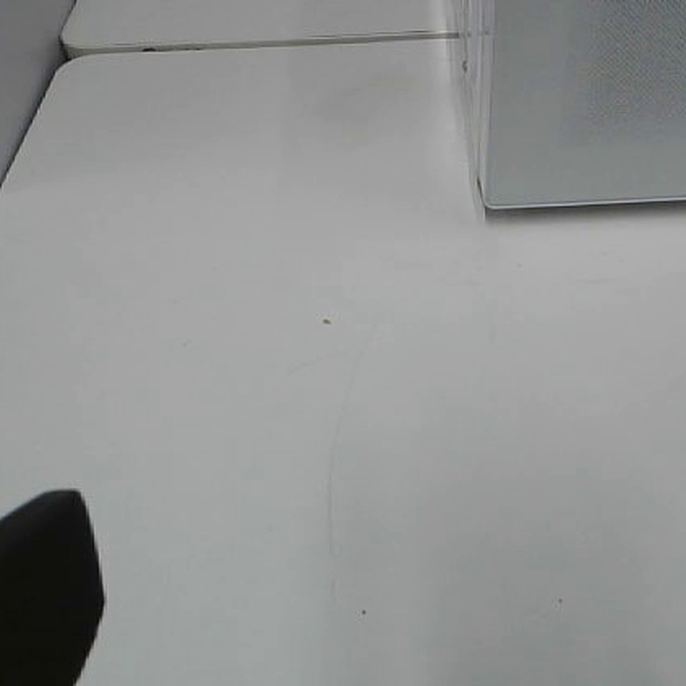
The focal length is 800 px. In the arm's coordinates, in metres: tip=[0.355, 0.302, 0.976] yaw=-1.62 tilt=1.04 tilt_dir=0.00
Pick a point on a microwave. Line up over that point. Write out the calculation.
Microwave: pixel (605, 101)
Spot straight below the gripper: below the picture
Offset right in the picture ≈ 0.102 m
Offset up in the picture ≈ 0.366 m
Picture right, in the arm's axes = (cos(yaw), sin(yaw)) = (cos(-1.62), sin(-1.62)) = (-0.049, -0.999)
Picture up, in the arm's axes = (-sin(yaw), cos(yaw)) = (0.999, -0.049)
Move = offset right · picture right + offset up · picture up = 0.102 · (-0.049, -0.999) + 0.366 · (0.999, -0.049) = (0.361, -0.120) m
Target = tip + move = (0.355, 0.302) + (0.361, -0.120) = (0.716, 0.182) m
Length of the move = √(0.361² + (-0.120)²) = 0.380 m
Lined up before the move (within 0.02 m)? 0.380 ≥ 0.02, so no
